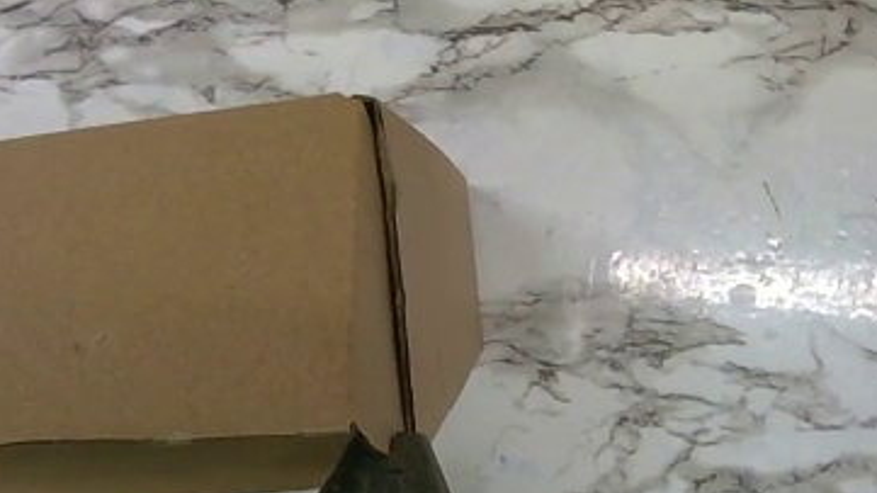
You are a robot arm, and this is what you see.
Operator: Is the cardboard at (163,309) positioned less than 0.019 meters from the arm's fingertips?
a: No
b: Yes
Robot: a
